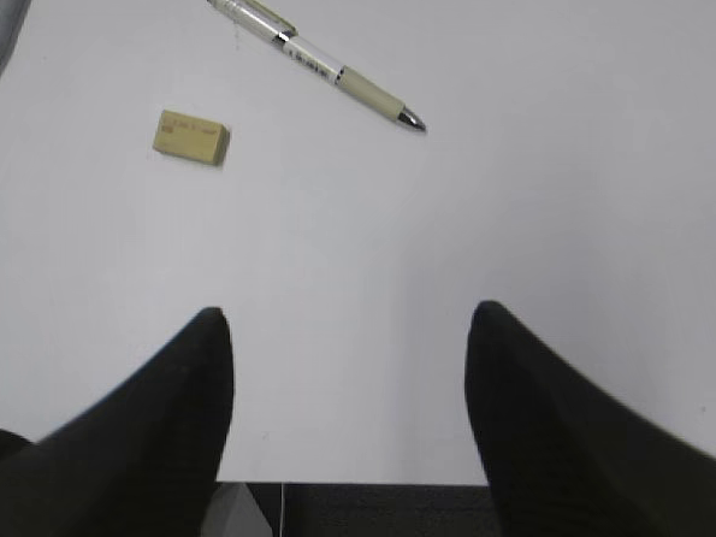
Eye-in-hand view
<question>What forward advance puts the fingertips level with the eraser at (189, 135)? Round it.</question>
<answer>0.20 m.</answer>
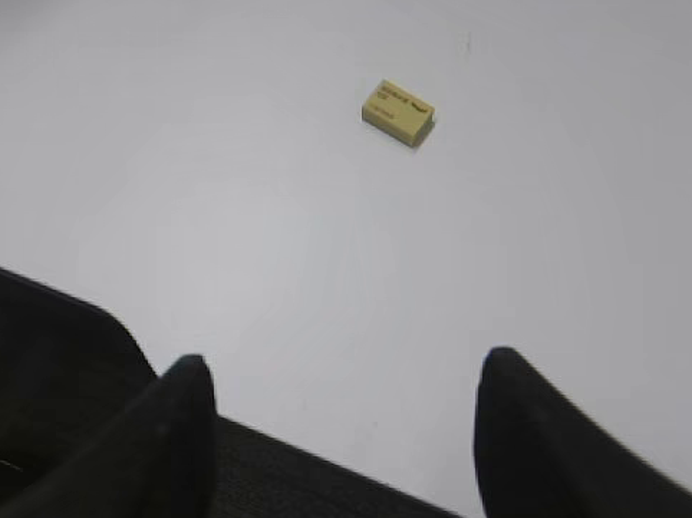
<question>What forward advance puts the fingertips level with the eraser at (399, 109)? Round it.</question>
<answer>0.26 m.</answer>
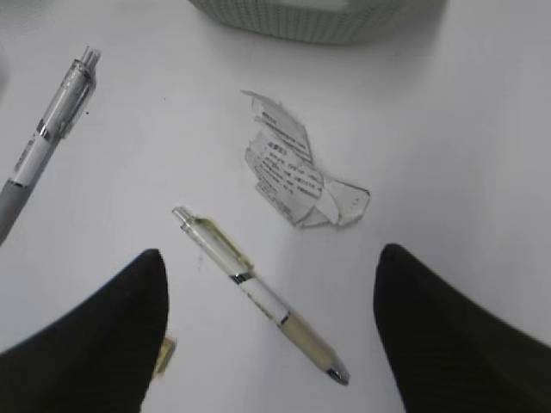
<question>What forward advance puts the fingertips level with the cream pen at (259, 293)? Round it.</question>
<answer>0.10 m.</answer>
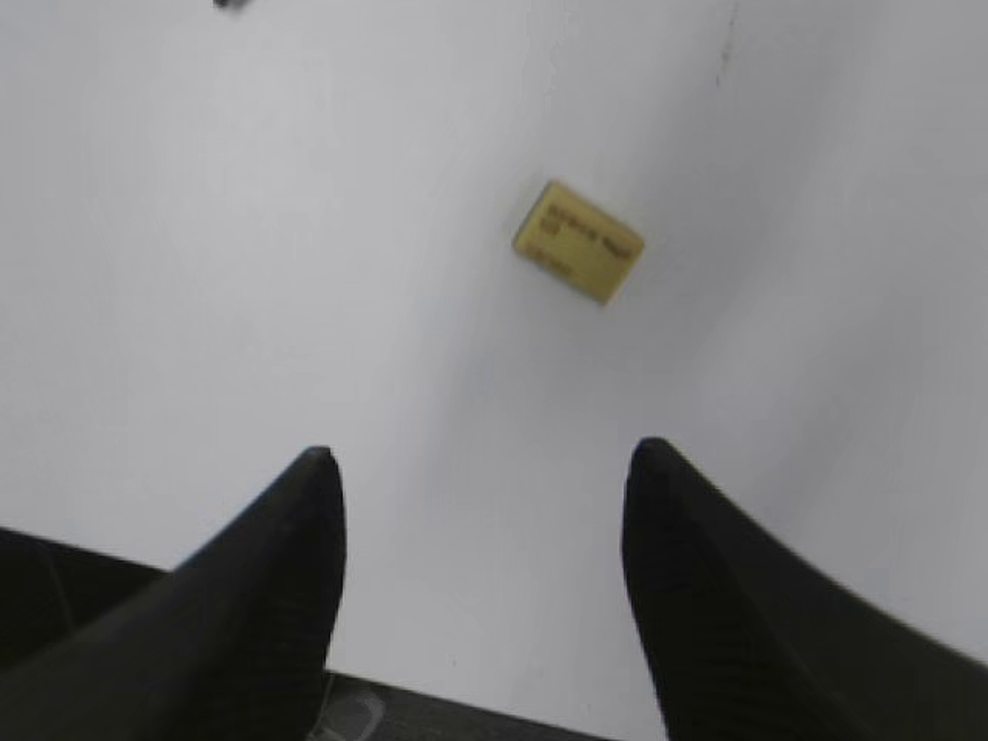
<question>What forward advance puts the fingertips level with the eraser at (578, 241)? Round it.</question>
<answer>0.10 m.</answer>
